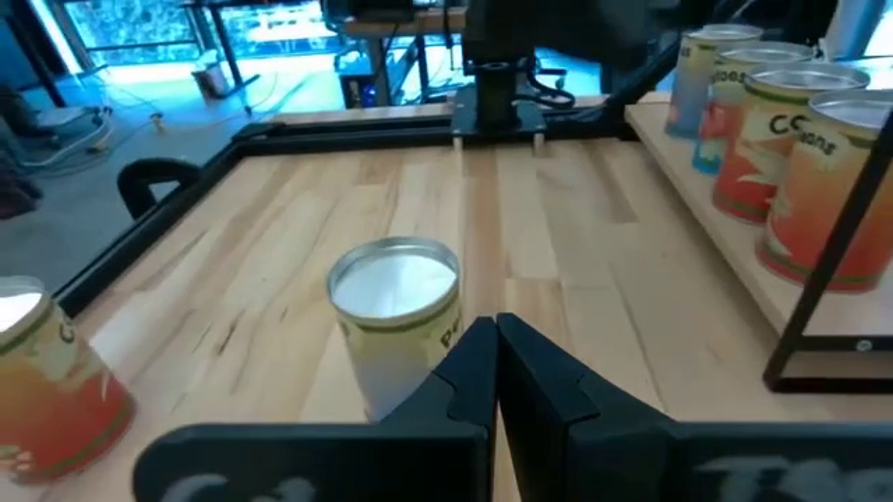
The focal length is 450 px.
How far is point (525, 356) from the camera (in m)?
0.08
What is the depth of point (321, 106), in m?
3.12
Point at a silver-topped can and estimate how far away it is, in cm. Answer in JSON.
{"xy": [740, 57], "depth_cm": 35.2}
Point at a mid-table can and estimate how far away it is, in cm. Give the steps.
Location: (395, 276)
Opposite edges: (346, 340), (459, 304)
Size in pixels = sqrt((459 - 346)**2 + (340 - 304)**2) = 119 px
Actual size ~ 5.8 cm
Depth = focal length * actual size / size in pixels = 450 * 5.8 / 119 = 21.9 cm
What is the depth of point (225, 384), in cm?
30.3
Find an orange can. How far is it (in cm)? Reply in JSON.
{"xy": [847, 112], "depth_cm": 23.8}
